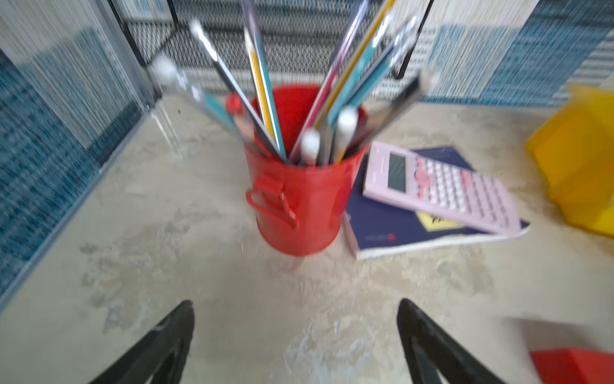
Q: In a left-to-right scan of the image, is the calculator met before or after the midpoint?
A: after
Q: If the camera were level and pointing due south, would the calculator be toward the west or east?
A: west
